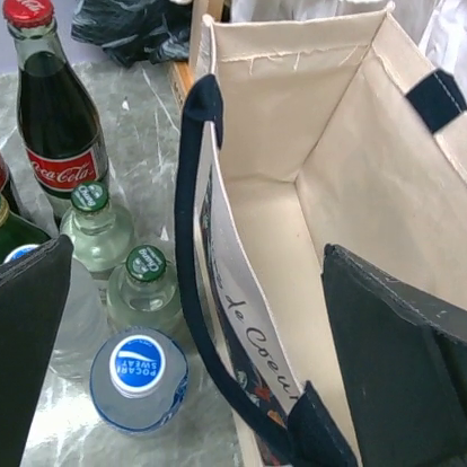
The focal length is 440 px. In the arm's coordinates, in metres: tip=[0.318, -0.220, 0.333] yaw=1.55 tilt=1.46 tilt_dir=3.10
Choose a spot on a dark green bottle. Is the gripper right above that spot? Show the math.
Dark green bottle: pixel (3, 232)
Spot straight below the gripper: (171, 345)
Offset right in the image: about -0.121 m
Offset up in the image: about 0.080 m
Image right, in the arm's axes = (cos(yaw), sin(yaw)) = (cos(1.55), sin(1.55)) = (0.021, 1.000)
Image up, in the arm's axes = (-sin(yaw), cos(yaw)) = (-1.000, 0.021)
Move = offset right * image right + offset up * image up = -0.121 * (0.021, 1.000) + 0.080 * (-1.000, 0.021) = (-0.083, -0.119) m
New position = tip + move = (0.318, -0.220) + (-0.083, -0.119) = (0.235, -0.339) m
Distance to move = sqrt((-0.083)^2 + (-0.119)^2) = 0.145 m
Lined up (within 0.02 m)? 0.145 >= 0.02, so no
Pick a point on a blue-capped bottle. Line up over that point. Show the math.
Blue-capped bottle: pixel (139, 376)
Spot straight below the gripper: (171, 345)
Offset right in the image: about -0.017 m
Offset up in the image: about -0.019 m
Image right, in the arm's axes = (cos(yaw), sin(yaw)) = (cos(1.55), sin(1.55)) = (0.021, 1.000)
Image up, in the arm's axes = (-sin(yaw), cos(yaw)) = (-1.000, 0.021)
Move = offset right * image right + offset up * image up = -0.017 * (0.021, 1.000) + (-0.019) * (-1.000, 0.021) = (0.019, -0.017) m
New position = tip + move = (0.318, -0.220) + (0.019, -0.017) = (0.337, -0.237) m
Distance to move = sqrt(0.019^2 + (-0.017)^2) = 0.025 m
Lined up before moving (within 0.02 m)? 0.025 >= 0.02, so no
